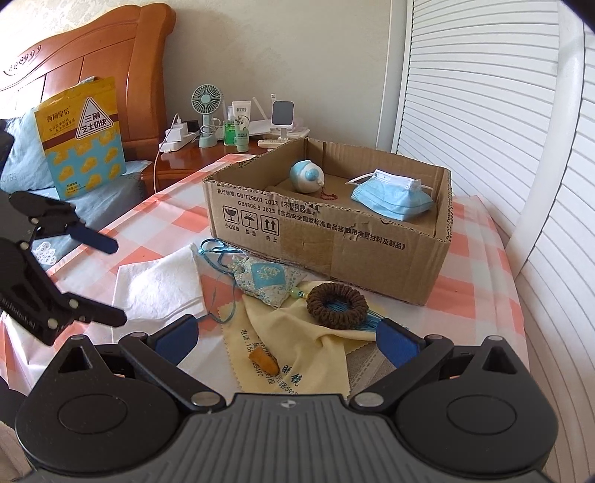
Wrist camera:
the grey cloth at 366,366 distance to camera ... 17.8cm
depth diff the yellow bag at 80,134 - the yellow cloth at 309,357 ... 36.4cm
depth margin the spot at 257,262 over the spot at 418,263 ... 4.4cm
farther object (the spot at 316,246 | the spot at 378,86) ... the spot at 378,86
